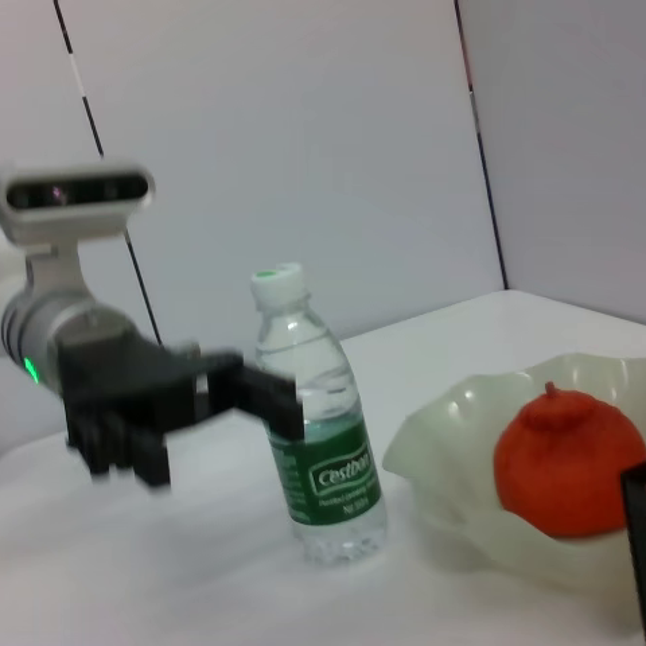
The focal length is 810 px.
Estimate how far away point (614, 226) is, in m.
0.737
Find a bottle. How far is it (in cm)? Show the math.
Location: (327, 474)
Edges: (279, 267), (348, 560)
Span in pixels = √((348 − 279)² + (560 − 267)²) = 301 px
Actual span ≈ 17.9 cm
Depth = focal length × actual span ÷ span in pixels = 810 × 17.9 ÷ 301 = 48.2 cm
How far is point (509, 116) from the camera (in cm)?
84.2
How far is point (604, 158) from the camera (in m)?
0.721
